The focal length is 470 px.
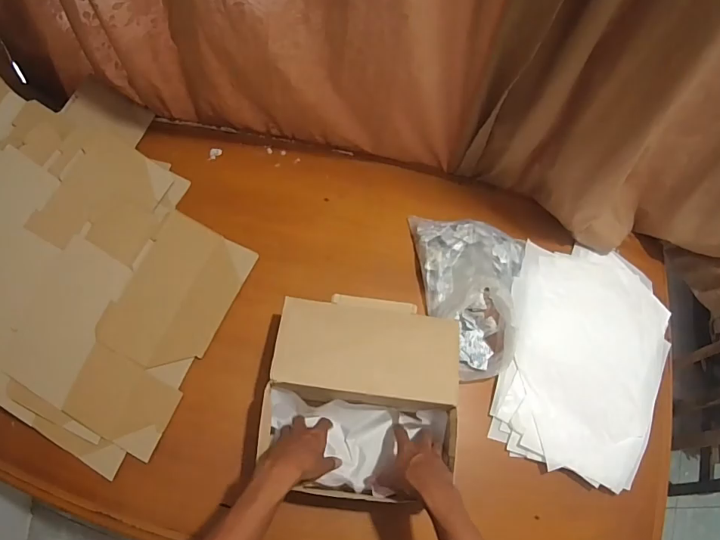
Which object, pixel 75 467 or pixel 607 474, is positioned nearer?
pixel 75 467

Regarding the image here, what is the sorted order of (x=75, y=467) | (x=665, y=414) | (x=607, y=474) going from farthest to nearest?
(x=665, y=414)
(x=607, y=474)
(x=75, y=467)

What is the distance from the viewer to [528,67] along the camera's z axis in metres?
0.60

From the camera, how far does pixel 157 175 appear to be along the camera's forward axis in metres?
0.79

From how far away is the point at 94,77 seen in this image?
30.44 inches

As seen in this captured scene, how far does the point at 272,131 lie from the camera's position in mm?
905

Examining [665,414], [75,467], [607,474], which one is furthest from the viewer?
[665,414]

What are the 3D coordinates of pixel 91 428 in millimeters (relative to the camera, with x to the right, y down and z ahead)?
(-428, 243, 620)

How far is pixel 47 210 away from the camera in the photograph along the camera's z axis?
66.7 centimetres

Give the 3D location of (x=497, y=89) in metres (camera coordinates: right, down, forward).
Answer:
(0.211, -0.284, 0.667)

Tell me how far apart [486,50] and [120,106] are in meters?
0.70

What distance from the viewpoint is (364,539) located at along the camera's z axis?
1.999ft

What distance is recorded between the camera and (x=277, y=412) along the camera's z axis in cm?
63.5

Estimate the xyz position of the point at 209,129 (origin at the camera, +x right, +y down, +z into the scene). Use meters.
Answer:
(-0.306, -0.291, 0.891)

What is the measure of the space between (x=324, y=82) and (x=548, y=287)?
525mm

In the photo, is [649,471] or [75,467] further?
[649,471]

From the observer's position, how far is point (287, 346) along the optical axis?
63.1 cm

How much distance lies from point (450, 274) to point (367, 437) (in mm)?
298

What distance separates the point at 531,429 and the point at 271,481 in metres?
0.43

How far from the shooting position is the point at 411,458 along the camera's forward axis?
1.824 feet

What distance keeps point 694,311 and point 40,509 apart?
2.50m

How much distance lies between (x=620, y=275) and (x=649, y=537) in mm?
520
